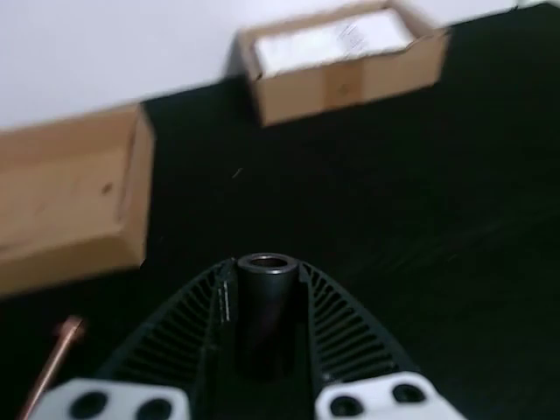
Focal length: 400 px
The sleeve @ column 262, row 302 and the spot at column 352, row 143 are 26.9 cm apart.
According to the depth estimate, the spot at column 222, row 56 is 44.7 cm from the camera.
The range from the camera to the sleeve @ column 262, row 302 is 12.1 cm.
